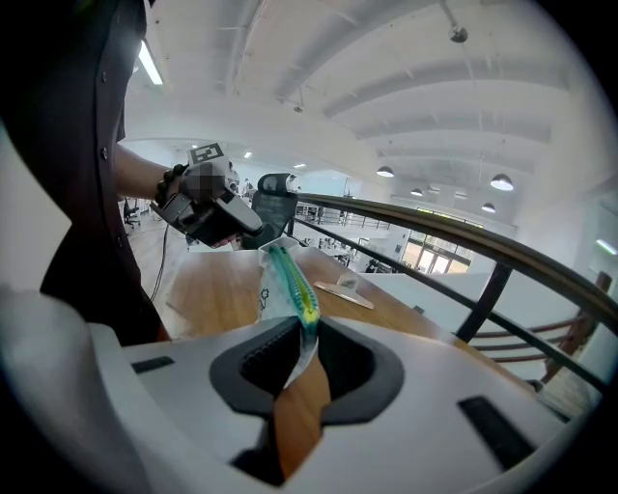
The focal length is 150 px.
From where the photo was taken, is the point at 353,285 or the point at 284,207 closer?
the point at 353,285

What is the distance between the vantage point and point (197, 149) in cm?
19.0

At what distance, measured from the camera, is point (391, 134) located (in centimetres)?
351.6

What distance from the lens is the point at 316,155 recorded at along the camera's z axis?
430.4 centimetres

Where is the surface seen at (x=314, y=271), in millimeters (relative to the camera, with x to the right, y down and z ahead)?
(21, 99, 516)

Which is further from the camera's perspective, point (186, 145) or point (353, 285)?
point (186, 145)

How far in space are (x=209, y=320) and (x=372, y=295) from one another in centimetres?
43.3

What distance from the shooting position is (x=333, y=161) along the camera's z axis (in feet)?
15.17

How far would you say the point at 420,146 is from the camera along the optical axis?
134.05 inches

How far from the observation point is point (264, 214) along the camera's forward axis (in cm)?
113.5

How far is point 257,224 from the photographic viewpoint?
21.2 cm

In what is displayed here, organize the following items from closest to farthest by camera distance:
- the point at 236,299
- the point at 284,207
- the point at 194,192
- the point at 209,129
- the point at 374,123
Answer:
the point at 194,192, the point at 236,299, the point at 284,207, the point at 209,129, the point at 374,123

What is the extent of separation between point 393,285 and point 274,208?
6.571ft

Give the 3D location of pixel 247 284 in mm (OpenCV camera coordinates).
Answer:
(-171, 113, 384)

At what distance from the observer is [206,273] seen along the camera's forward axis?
1.268 feet

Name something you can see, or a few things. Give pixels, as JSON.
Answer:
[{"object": "pouch", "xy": [279, 287]}]

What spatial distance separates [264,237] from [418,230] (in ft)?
3.27

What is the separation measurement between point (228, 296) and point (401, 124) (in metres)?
5.22
